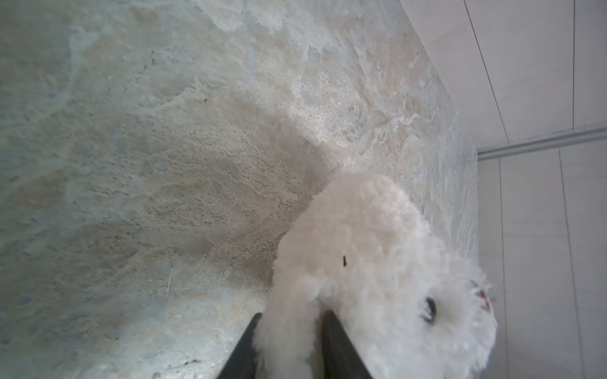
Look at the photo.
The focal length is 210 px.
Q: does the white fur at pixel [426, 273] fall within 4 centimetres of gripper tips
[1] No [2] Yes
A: [1] No
